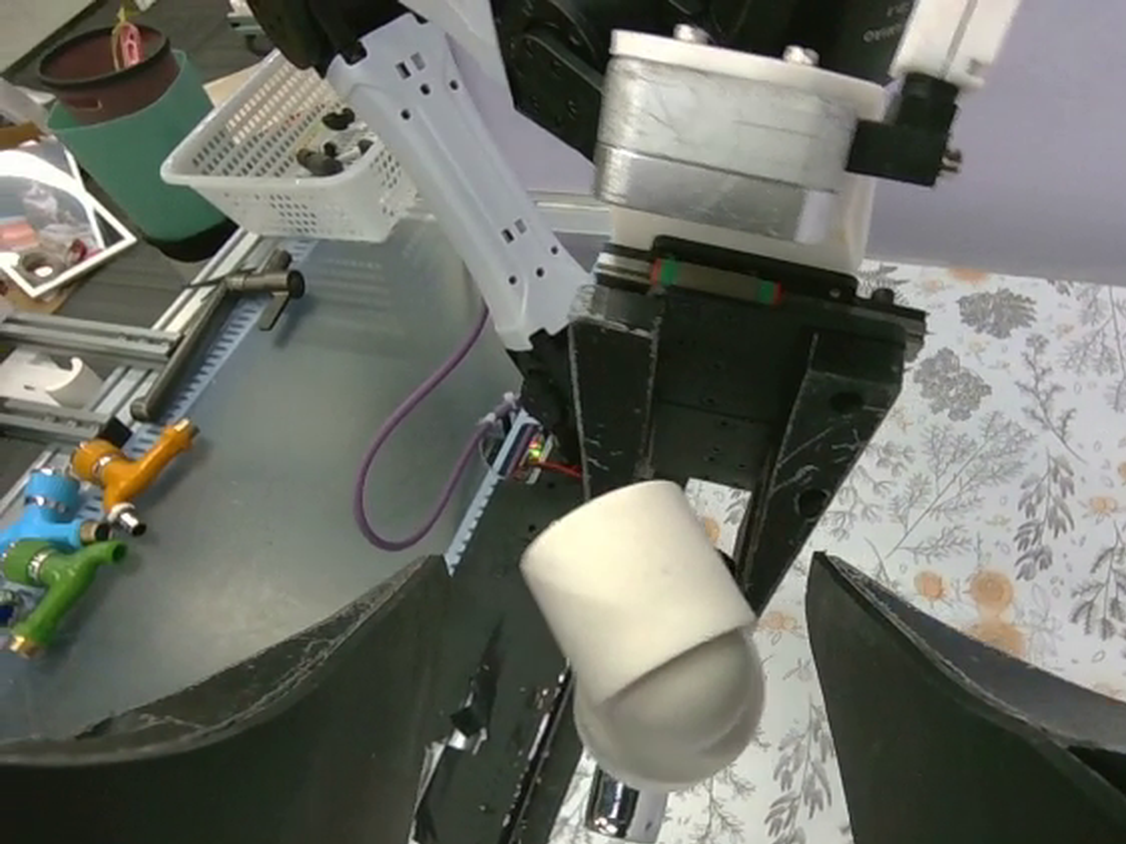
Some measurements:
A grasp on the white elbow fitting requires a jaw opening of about 3.2 cm.
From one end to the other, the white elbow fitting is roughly 5.6 cm.
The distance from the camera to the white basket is 89.2 cm.
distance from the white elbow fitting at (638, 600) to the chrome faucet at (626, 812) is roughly 11.1 cm
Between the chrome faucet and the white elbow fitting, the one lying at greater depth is the chrome faucet.
